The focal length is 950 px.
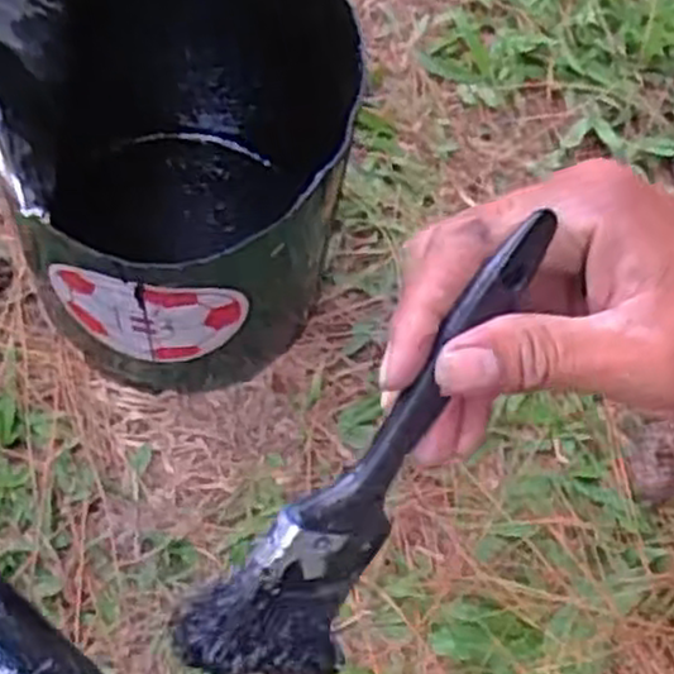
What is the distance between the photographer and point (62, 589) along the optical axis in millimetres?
513

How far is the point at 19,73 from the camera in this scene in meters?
0.403

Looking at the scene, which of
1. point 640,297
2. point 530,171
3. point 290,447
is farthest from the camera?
point 530,171

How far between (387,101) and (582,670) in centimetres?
41.7

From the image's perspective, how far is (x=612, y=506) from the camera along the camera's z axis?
0.581 m

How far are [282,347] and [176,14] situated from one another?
0.701 ft

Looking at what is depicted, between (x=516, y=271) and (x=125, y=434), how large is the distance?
34.1cm

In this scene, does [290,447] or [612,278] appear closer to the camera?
[612,278]

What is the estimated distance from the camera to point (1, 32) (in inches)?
15.70

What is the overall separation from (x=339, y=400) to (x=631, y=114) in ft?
1.092

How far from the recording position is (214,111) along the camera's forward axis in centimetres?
62.5

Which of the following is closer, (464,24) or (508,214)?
(508,214)

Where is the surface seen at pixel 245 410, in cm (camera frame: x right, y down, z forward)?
(-5.8, 4.6, 59.1)

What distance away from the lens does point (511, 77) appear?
2.401 ft

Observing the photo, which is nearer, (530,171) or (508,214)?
(508,214)

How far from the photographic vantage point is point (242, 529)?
550mm

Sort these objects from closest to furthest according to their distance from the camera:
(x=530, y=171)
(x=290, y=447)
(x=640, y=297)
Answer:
(x=640, y=297), (x=290, y=447), (x=530, y=171)

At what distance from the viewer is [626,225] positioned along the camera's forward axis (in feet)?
0.949

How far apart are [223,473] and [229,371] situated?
0.227 ft

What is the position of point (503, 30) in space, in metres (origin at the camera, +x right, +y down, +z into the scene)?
(0.129, -0.238, 0.747)

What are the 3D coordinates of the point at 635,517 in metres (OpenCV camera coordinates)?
(0.177, 0.108, 0.579)

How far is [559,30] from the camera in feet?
2.439

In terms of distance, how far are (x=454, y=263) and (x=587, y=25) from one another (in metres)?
0.535
